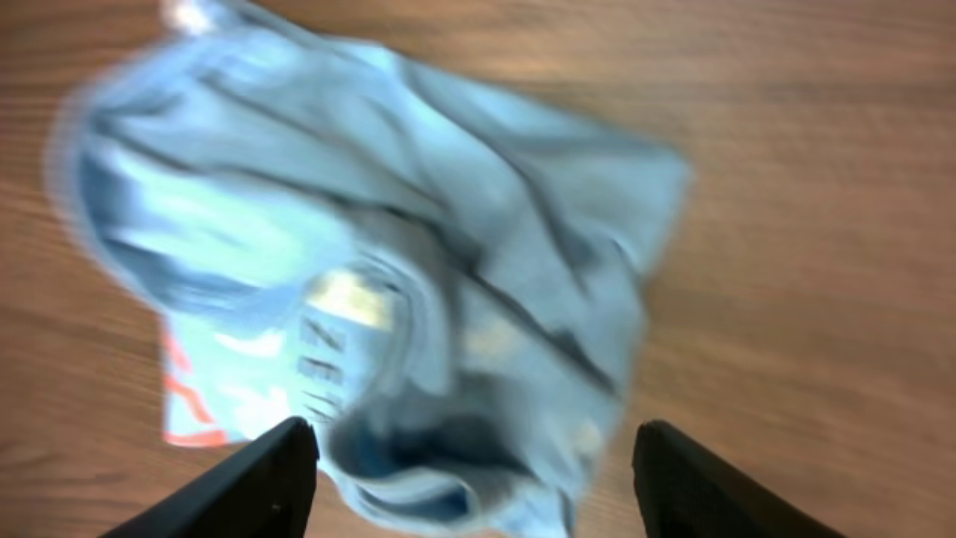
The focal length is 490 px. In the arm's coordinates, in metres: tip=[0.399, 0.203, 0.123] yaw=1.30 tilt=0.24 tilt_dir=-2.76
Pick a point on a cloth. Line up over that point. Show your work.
Cloth: at (380, 229)
Going straight down, the gripper lands at: (509, 309)
Offset right in the picture ≈ -0.043 m
Offset up in the picture ≈ 0.031 m
Picture right, in the arm's axes = (cos(yaw), sin(yaw)) = (cos(1.30), sin(1.30)) = (0.267, 0.964)
Picture up, in the arm's axes = (-sin(yaw), cos(yaw)) = (-0.964, 0.267)
Move = offset right × picture right + offset up × picture up = -0.043 × (0.267, 0.964) + 0.031 × (-0.964, 0.267) = (-0.041, -0.033) m
Target = tip + move = (0.399, 0.203) + (-0.041, -0.033) = (0.358, 0.170) m
Length of the move = √((-0.041)² + (-0.033)²) = 0.053 m
Lined up to begin with (within 0.02 m)? 0.053 ≥ 0.02, so no
